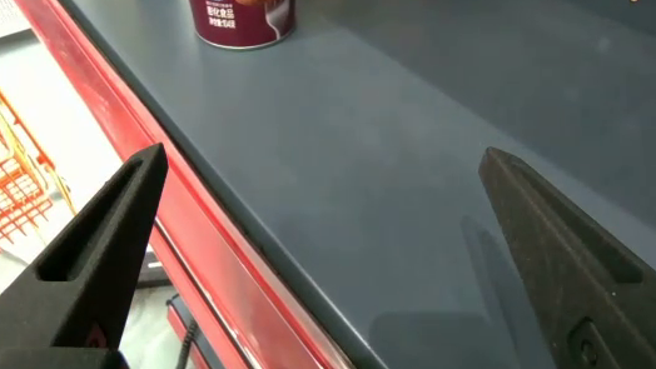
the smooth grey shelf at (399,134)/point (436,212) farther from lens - the smooth grey shelf at (399,134)
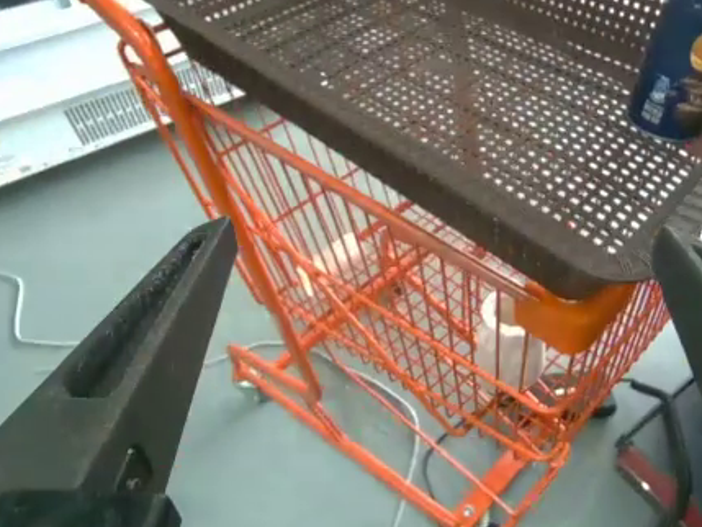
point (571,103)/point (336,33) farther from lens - point (336,33)
